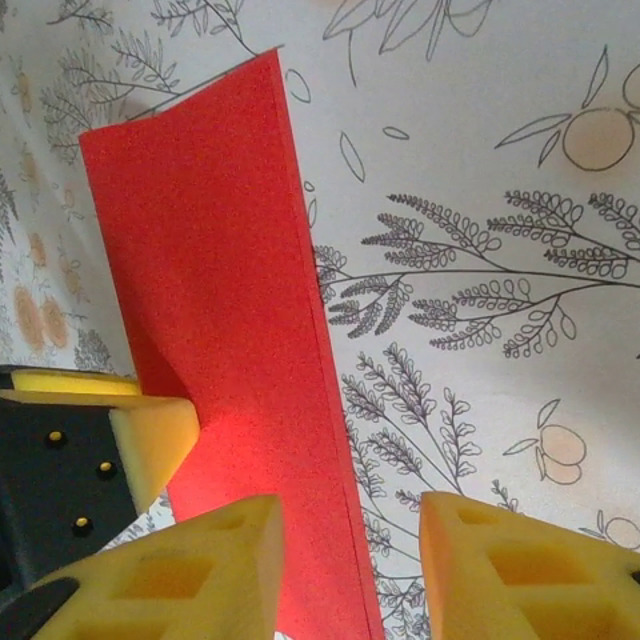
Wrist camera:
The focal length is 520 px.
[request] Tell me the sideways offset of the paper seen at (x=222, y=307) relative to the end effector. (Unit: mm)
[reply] 41 to the left
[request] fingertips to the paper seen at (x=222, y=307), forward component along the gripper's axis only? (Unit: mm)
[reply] 89
